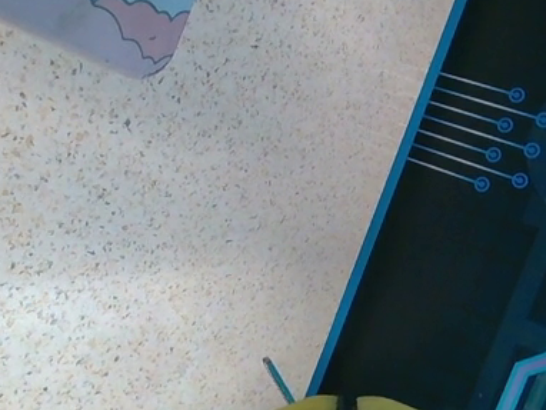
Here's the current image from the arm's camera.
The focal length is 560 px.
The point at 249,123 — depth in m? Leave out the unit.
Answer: 0.368
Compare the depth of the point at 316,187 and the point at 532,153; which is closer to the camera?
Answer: point at 316,187
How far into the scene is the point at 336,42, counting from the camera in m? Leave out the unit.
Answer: 0.421
